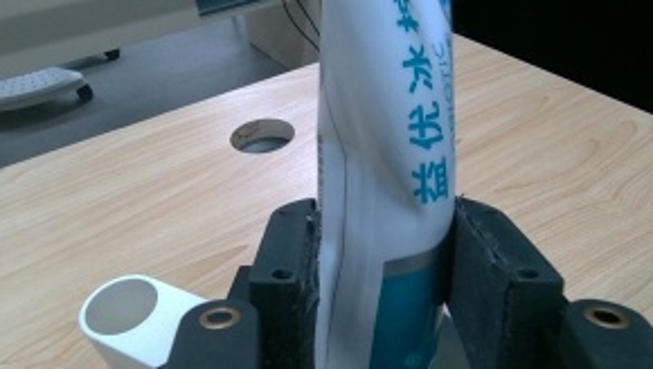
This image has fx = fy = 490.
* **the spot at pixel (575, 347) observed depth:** 63mm
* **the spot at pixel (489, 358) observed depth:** 77mm
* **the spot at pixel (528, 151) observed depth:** 339mm
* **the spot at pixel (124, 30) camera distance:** 1256mm
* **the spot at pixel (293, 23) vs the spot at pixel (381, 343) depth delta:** 1526mm
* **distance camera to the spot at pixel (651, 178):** 306mm
